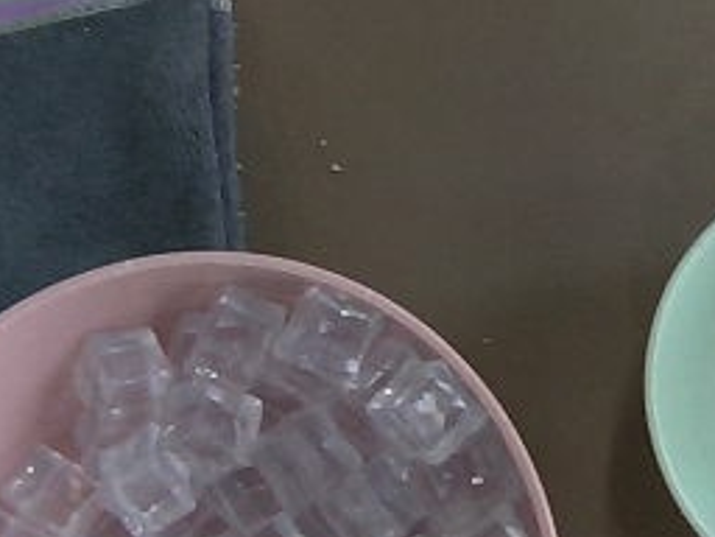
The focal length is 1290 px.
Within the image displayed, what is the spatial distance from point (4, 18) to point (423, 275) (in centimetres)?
17.7

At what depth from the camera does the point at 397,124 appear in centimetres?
45.8

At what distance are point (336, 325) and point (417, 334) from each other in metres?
0.027

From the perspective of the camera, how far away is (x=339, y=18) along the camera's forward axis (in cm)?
46.8

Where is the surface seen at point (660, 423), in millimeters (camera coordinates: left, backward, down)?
(-88, -372, 45)

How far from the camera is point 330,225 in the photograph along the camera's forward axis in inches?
18.00

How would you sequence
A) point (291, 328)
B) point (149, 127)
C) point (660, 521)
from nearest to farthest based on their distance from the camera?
point (291, 328) < point (660, 521) < point (149, 127)

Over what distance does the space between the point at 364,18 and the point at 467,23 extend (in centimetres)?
3.8

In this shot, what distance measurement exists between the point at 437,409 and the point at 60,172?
18.6cm

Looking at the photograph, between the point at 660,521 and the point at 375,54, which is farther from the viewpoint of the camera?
the point at 375,54

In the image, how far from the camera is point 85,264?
0.459 metres

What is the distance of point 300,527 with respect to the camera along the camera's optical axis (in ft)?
1.281

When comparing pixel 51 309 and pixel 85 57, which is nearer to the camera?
pixel 51 309

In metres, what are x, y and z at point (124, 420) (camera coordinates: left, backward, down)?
(0.068, -0.401, 0.044)

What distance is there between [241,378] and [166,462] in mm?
35

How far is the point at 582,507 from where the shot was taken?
0.428m

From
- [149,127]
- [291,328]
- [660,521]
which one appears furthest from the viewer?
[149,127]

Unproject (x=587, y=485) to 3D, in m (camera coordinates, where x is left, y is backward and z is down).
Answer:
(-0.076, -0.428, 0.072)

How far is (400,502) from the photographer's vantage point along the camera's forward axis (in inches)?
14.67

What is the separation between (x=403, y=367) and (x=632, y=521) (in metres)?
0.117

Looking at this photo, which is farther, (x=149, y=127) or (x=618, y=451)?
(x=149, y=127)

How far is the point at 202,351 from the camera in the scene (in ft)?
1.273

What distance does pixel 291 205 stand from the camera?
1.512 ft
